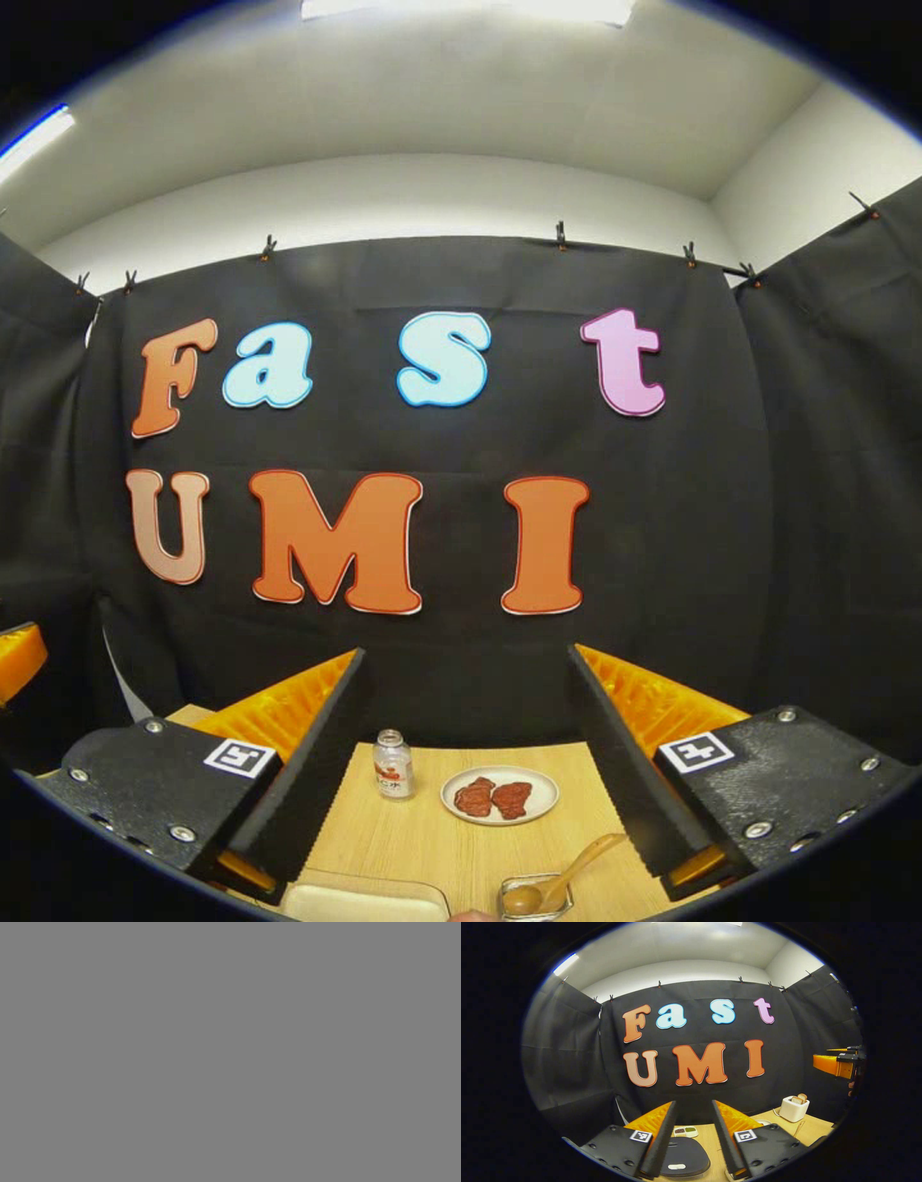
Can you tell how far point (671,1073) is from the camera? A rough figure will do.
approx. 0.77 m
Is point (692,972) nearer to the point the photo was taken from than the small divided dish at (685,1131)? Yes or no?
no
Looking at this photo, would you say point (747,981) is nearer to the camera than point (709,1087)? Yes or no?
no
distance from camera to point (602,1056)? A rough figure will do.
approx. 0.81 m
